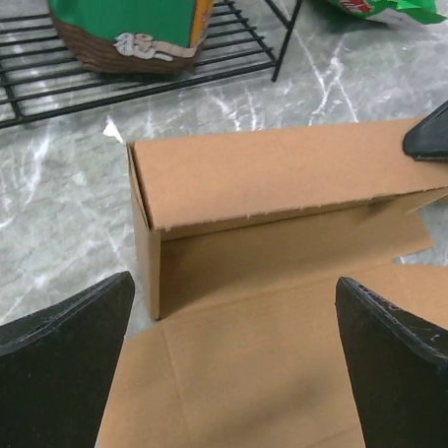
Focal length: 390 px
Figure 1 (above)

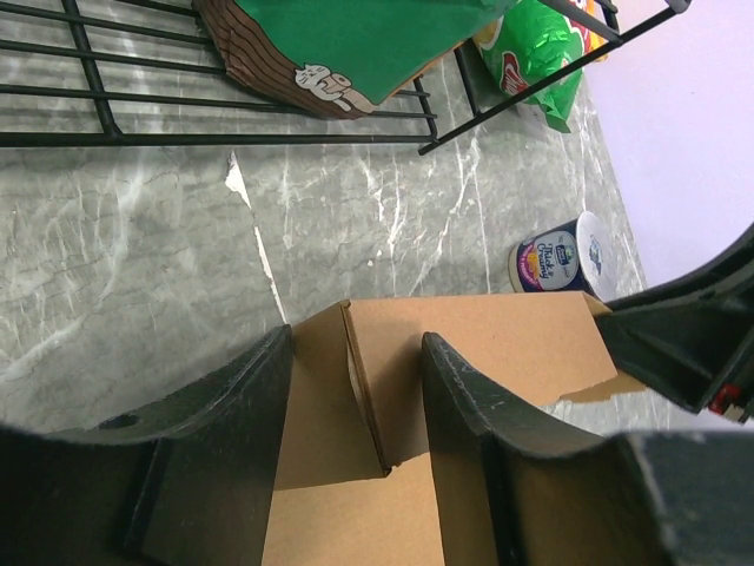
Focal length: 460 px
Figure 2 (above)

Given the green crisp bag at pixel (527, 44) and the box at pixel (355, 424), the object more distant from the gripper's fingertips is the green crisp bag.
